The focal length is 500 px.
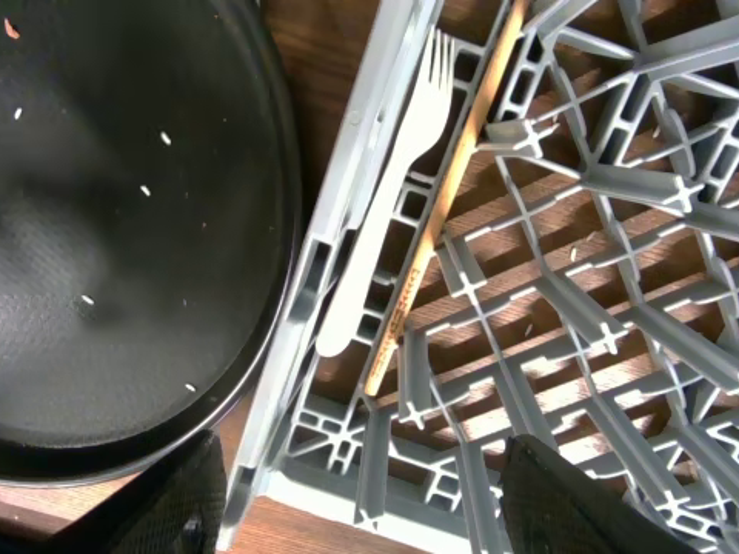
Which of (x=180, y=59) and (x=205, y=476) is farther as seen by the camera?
(x=180, y=59)

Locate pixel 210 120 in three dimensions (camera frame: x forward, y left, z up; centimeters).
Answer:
(25.6, 8.2, 8.1)

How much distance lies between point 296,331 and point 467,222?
122 millimetres

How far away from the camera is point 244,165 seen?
0.853ft

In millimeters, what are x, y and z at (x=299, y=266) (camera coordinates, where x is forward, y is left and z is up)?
(170, 24, 3)

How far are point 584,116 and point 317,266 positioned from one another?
0.496ft

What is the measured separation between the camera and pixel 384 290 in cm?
26.4

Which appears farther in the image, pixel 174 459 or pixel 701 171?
pixel 701 171

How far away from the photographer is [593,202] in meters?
0.250

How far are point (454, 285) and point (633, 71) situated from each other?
12.3 cm

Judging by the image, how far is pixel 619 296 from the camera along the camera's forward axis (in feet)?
0.863

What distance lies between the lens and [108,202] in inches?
10.67

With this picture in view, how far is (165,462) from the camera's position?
0.251ft

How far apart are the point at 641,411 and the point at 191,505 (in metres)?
0.272

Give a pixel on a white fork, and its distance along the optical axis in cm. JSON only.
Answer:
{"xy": [384, 200], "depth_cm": 23.8}

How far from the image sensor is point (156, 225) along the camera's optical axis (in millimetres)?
273

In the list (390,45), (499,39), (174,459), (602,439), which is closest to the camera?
(174,459)

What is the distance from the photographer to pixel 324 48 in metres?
0.245
